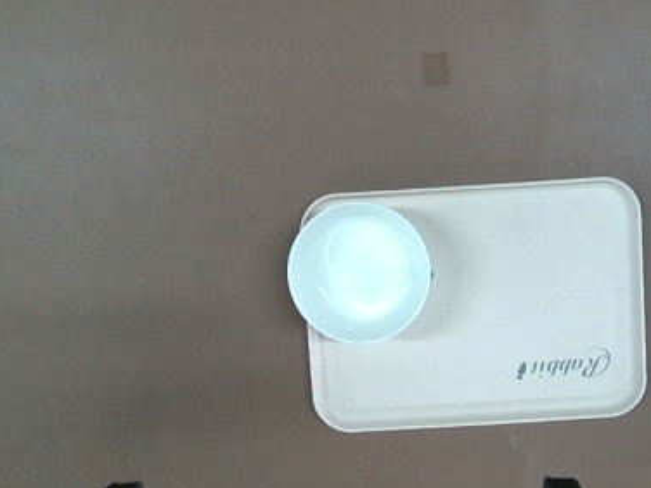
**Question:** Measure the spot at pixel [459, 173] to the spot at pixel [502, 307], straight line. Give it in mm.
**Answer:** 127mm

**Question:** Measure the spot at pixel [239, 30] to the tray seen at [558, 319], straight line. Give it in mm.
**Answer:** 387mm

**Question:** Measure the spot at pixel [189, 272] to the spot at pixel [21, 94], straight line. Give it in mm.
**Answer:** 221mm

**Question:** Measure the spot at pixel [579, 421] to the spot at pixel [634, 485], straight line. Give it in mm.
**Answer:** 82mm

**Question:** depth from camera for the spot at pixel [579, 421]
Give it in mm.
**Answer:** 601mm

**Question:** At what distance from the camera does the tray seen at [558, 319] appear? Give it in mm.
**Answer:** 594mm

